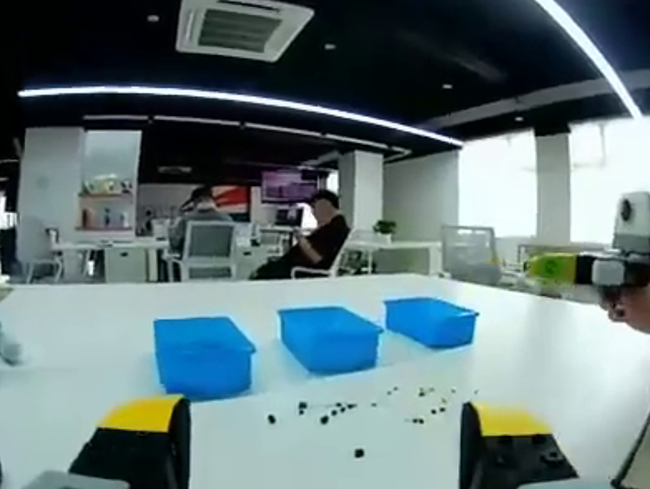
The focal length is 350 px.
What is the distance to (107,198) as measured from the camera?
11.197 feet

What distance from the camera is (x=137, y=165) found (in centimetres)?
363.4

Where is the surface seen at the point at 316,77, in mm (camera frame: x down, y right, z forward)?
(-1728, -78, 3338)

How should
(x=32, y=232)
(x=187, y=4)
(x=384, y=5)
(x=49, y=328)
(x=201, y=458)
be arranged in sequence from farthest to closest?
(x=32, y=232) → (x=384, y=5) → (x=187, y=4) → (x=49, y=328) → (x=201, y=458)

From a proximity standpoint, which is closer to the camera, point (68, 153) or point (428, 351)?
point (428, 351)

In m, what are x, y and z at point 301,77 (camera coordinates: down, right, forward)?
(-1.731, -0.233, 3.339)

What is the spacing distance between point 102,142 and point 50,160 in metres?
1.208

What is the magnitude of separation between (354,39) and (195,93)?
182.8 centimetres

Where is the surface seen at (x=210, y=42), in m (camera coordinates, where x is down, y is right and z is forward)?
(-1.620, -0.909, 2.362)

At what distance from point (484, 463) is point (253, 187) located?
4.966m

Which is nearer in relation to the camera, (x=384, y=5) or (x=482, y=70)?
(x=384, y=5)

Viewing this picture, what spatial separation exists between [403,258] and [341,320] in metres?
4.285

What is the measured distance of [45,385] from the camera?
30.7 centimetres

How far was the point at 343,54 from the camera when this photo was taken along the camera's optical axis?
285.5cm

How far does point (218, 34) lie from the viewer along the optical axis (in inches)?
88.40

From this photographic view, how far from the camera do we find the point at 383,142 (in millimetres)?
4879

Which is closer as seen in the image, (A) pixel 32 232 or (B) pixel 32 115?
(A) pixel 32 232

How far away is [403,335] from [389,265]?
425.8 centimetres

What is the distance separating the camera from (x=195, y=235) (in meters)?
2.631

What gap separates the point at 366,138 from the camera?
484.8cm

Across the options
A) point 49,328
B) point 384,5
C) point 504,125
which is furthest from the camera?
point 504,125

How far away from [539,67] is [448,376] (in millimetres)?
3502

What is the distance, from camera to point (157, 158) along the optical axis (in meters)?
4.583
